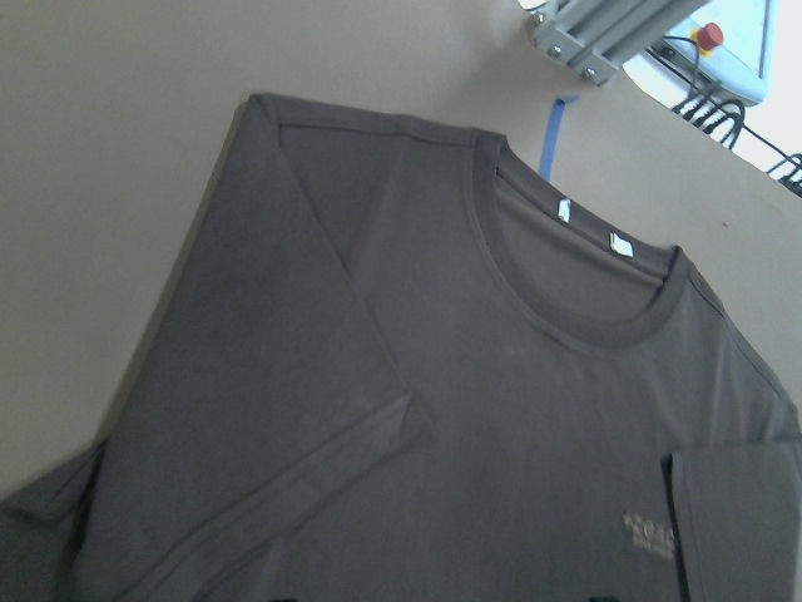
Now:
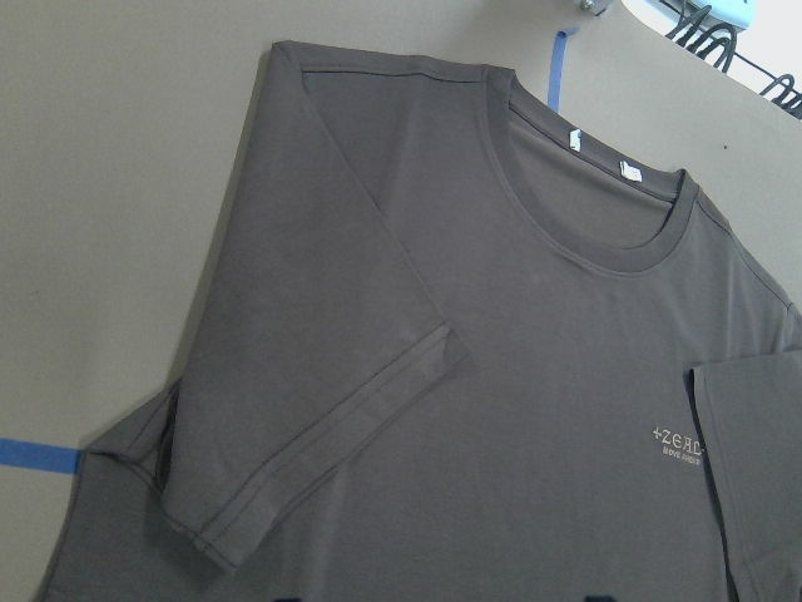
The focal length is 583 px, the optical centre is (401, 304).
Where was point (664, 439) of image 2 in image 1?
[635, 528]
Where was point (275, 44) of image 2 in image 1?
[252, 96]
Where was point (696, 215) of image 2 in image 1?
[688, 293]
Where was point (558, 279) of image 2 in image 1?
[533, 352]
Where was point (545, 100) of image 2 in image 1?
[537, 168]
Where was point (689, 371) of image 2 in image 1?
[668, 456]
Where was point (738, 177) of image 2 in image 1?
[736, 256]
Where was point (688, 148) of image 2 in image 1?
[685, 224]
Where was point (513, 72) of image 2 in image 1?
[504, 137]
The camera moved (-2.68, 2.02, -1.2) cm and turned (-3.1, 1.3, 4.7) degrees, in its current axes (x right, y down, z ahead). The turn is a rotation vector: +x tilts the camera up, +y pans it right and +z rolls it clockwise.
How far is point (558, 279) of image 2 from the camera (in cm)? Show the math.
In image 1: (533, 352)
Lens distortion: small
Corrected for the turn = (533, 352) rotated by (3.1, -1.3, -4.7) degrees = (521, 310)
Parallax in x = 521 - 558 = -37 px
Pixels from centre = 521 - 401 = 120 px
Depth = (focal length * move right - pixels from centre * move ahead) / parallax = (583 * (-2.68) - 120 * (-1.2)) / (-37) = (-1562.44 - (-144)) / (-37) = -1418.44 / (-37) = 38.3 cm
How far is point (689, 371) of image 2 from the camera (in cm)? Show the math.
In image 1: (668, 456)
Lens distortion: small
Corrected for the turn = (668, 456) rotated by (3.1, -1.3, -4.7) degrees = (659, 400)
Parallax in x = 659 - 689 = -30 px
Pixels from centre = 659 - 401 = 258 px
Depth = (focal length * move right - pixels from centre * move ahead) / parallax = (583 * (-2.68) - 258 * (-1.2)) / (-30) = (-1562.44 - (-309.6)) / (-30) = -1252.84 / (-30) = 41.8 cm
